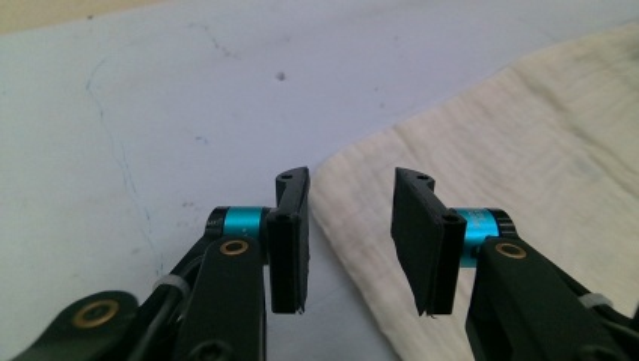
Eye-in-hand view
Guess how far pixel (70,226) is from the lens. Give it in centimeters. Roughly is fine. 13cm
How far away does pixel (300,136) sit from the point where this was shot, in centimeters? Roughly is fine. 17cm
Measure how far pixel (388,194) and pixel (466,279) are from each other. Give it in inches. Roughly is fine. 2in
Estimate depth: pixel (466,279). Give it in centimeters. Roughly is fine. 13cm
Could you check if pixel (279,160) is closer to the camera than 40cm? Yes
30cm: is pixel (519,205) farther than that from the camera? No
